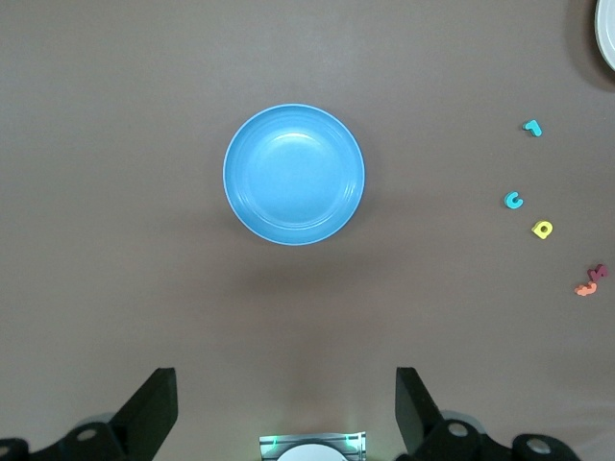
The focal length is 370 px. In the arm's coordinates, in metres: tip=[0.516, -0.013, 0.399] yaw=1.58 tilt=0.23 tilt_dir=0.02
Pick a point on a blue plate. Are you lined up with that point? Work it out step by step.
Blue plate: at (294, 174)
Where the gripper would land: (302, 193)
Offset right in the image ≈ -0.011 m
Offset up in the image ≈ 0.027 m
Image right, in the arm's axes = (cos(yaw), sin(yaw)) = (cos(1.58), sin(1.58)) = (-0.009, 1.000)
Image up, in the arm's axes = (-sin(yaw), cos(yaw)) = (-1.000, -0.009)
Move = offset right × image right + offset up × image up = -0.011 × (-0.009, 1.000) + 0.027 × (-1.000, -0.009) = (-0.027, -0.011) m
Goal = tip + move = (0.516, -0.013) + (-0.027, -0.011) = (0.489, -0.024) m
Length of the move = √((-0.027)² + (-0.011)²) = 0.029 m
Lined up (within 0.02 m)? 0.029 ≥ 0.02, so no
